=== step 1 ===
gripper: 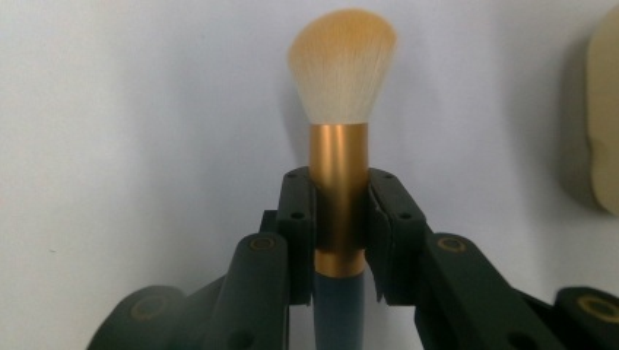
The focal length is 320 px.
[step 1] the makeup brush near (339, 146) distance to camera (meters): 0.077
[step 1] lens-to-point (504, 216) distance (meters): 0.124
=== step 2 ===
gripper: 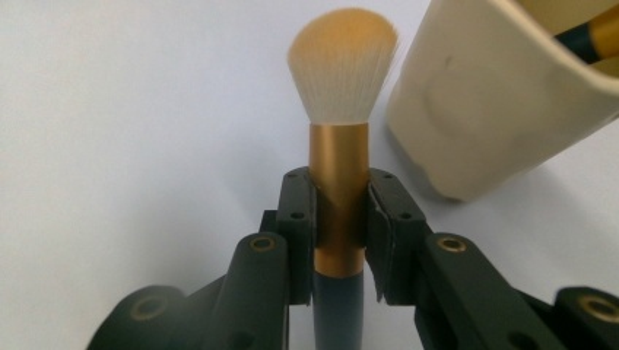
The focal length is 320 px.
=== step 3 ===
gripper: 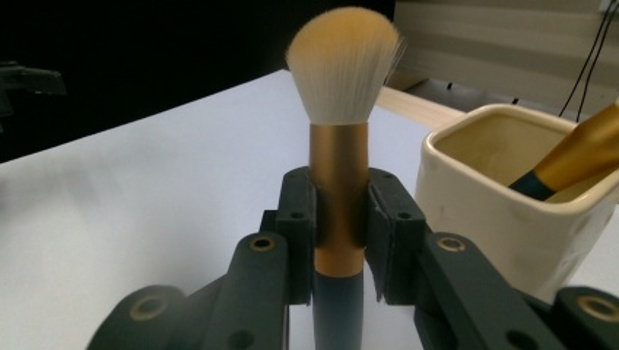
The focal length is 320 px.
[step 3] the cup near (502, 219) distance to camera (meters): 0.145
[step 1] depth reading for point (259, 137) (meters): 0.121
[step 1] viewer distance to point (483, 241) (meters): 0.125
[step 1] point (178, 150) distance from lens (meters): 0.121
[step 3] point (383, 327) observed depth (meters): 0.205
